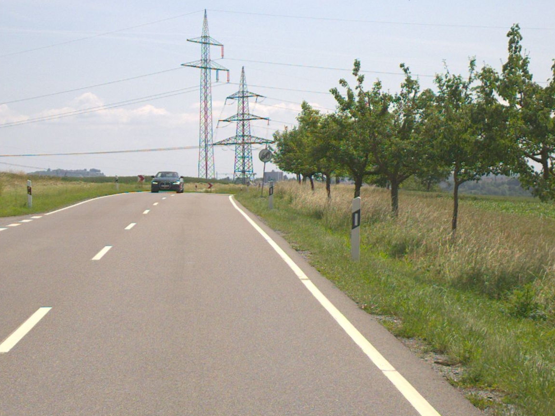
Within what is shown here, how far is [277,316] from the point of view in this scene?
16798mm

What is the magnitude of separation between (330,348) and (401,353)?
0.62 meters

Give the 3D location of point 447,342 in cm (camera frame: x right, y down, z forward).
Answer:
(148, 117, 1439)

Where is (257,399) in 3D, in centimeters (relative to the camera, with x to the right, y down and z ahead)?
(-13, 125, 1077)

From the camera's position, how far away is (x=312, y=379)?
466 inches

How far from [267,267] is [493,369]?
12188 mm

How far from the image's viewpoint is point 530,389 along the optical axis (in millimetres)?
11365

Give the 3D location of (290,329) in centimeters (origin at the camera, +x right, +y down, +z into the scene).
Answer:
(12, 114, 1542)

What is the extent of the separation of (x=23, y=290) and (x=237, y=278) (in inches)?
136

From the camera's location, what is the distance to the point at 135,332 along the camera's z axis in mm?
14845

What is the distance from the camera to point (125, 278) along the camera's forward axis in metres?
21.3

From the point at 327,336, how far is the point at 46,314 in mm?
3061

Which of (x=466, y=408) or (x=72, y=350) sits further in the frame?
(x=72, y=350)

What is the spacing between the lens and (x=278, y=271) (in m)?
23.5

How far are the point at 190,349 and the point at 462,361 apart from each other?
223cm

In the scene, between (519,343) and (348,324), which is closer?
(519,343)

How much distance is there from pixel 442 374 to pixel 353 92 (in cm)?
3151

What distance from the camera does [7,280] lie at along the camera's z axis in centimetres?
2108

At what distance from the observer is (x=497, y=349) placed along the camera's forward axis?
44.5 feet

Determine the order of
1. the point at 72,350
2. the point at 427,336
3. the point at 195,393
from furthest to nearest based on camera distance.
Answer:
1. the point at 427,336
2. the point at 72,350
3. the point at 195,393

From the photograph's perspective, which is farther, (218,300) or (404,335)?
(218,300)

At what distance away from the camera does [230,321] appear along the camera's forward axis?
16.1m

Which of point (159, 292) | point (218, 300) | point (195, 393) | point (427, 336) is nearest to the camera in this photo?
point (195, 393)
